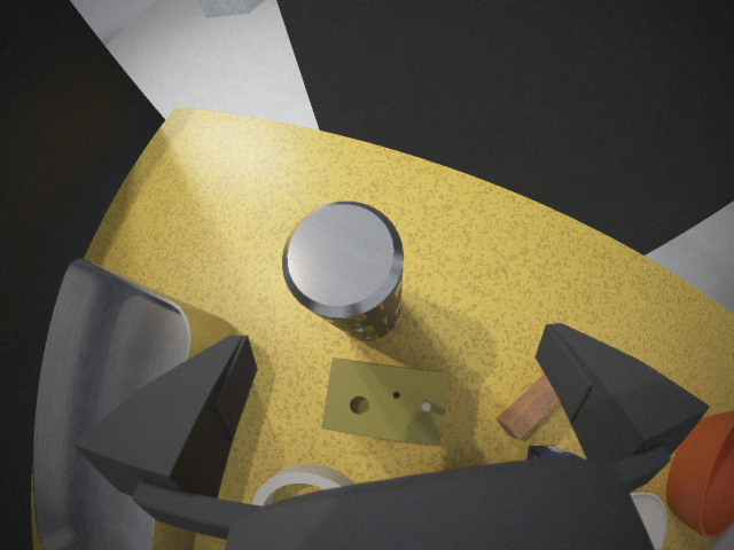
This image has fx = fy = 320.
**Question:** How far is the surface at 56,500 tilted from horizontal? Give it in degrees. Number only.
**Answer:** 90

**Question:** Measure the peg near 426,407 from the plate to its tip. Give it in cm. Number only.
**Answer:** 1.7

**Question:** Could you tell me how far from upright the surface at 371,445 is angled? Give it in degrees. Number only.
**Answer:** 90

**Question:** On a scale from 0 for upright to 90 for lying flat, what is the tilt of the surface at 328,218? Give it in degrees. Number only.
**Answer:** 90

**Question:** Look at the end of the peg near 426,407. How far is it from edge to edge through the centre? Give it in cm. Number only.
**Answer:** 0.5

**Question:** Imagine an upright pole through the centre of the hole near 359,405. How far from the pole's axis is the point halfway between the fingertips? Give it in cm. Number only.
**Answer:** 3.8

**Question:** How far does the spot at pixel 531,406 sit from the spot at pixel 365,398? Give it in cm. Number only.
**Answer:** 12.3

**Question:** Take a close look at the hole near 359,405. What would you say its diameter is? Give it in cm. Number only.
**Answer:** 1.2

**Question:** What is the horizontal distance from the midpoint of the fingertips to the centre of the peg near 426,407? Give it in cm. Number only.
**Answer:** 3.2

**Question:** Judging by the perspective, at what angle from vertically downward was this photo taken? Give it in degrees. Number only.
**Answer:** 17

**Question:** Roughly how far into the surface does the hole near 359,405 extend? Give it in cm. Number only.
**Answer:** 0.8

